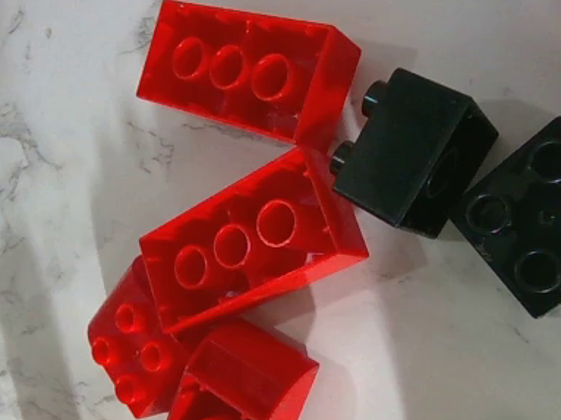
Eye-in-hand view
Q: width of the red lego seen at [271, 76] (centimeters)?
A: About 3.1 cm.
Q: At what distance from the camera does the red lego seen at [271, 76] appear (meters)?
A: About 0.162 m.
